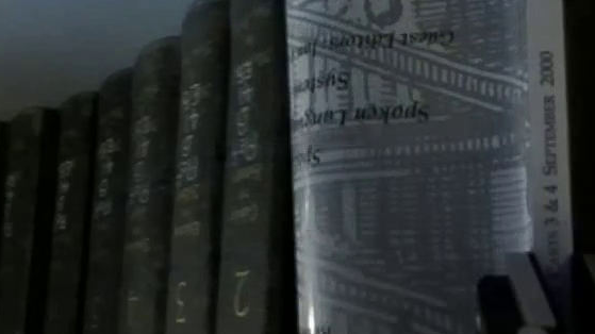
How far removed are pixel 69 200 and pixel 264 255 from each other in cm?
21.7

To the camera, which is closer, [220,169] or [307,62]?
[307,62]

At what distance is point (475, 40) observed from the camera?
0.16m

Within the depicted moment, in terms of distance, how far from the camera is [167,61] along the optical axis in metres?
0.36

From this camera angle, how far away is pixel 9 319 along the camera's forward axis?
455mm

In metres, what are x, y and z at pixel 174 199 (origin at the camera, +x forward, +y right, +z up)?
(0.335, -0.053, -0.015)

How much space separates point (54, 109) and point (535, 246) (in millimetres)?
385

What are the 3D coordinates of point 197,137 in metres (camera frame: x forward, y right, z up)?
(0.311, -0.039, 0.011)

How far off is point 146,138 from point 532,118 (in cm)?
24.2

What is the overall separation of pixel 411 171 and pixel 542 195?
3.0 cm

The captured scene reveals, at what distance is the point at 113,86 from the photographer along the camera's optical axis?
0.42 metres

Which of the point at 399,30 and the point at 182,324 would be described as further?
the point at 182,324

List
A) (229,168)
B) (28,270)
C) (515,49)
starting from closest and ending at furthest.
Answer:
1. (515,49)
2. (229,168)
3. (28,270)

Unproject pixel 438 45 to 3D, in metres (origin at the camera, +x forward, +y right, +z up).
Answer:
(0.165, 0.032, 0.028)

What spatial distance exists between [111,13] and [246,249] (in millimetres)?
143

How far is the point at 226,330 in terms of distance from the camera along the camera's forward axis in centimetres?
26.8

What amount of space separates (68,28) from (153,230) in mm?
105

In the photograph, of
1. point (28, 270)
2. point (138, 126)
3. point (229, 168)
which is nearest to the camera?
point (229, 168)

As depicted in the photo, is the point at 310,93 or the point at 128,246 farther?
the point at 128,246

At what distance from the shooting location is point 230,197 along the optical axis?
0.28 metres

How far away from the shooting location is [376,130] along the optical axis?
0.17m

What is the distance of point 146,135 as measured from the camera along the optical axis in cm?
36.6

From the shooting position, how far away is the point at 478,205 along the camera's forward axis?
0.522ft
